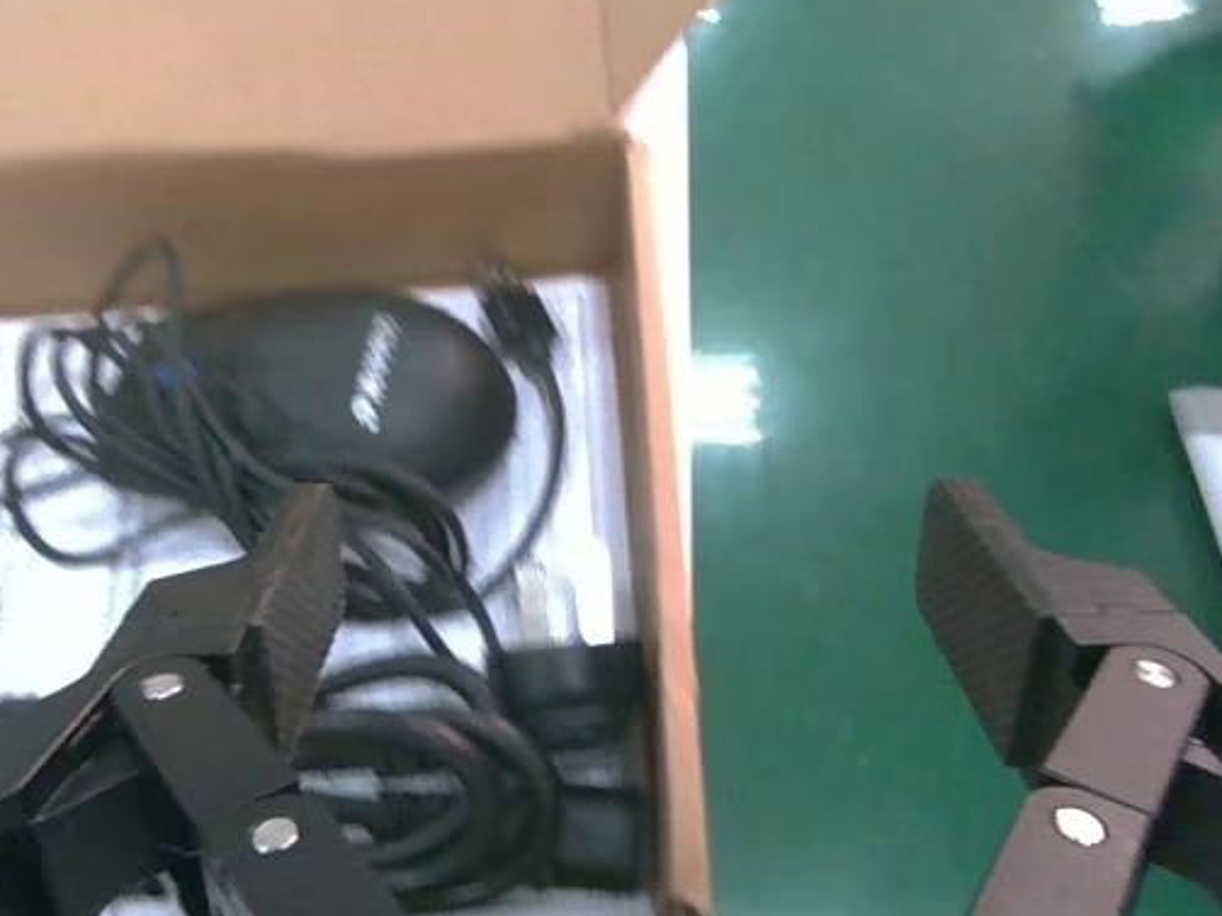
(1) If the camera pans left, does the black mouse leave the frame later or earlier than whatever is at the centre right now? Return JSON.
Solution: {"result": "later"}
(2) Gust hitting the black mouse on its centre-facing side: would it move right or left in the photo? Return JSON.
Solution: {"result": "left"}
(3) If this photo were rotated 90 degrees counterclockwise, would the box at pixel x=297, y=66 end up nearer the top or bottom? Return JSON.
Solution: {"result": "bottom"}
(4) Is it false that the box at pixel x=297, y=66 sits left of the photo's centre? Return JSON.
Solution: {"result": "no"}
